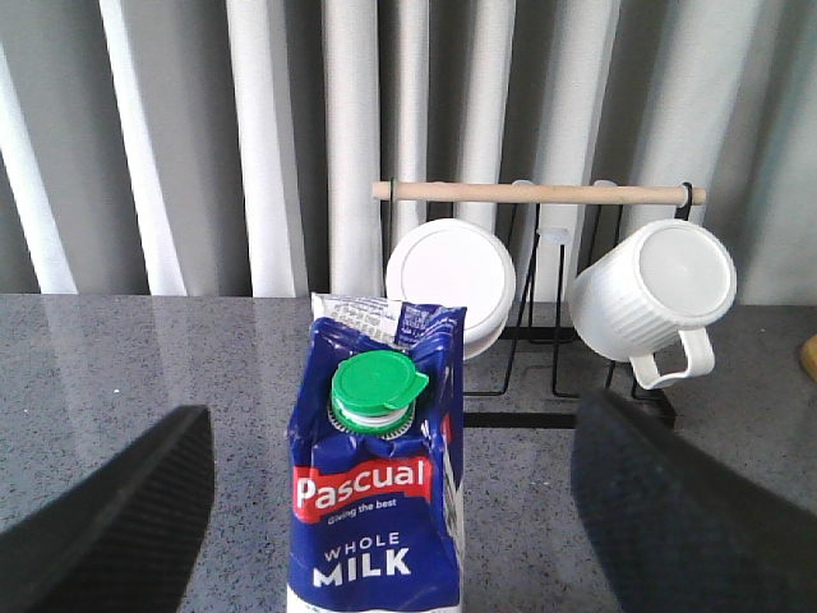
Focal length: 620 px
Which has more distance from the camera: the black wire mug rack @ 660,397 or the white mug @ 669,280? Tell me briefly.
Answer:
Farther: the black wire mug rack
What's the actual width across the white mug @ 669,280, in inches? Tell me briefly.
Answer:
Roughly 4.3 in.
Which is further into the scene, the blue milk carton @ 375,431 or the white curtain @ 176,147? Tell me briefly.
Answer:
My answer is the white curtain.
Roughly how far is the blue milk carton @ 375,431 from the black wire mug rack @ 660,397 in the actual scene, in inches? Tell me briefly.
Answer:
Estimated: 14.4 in.
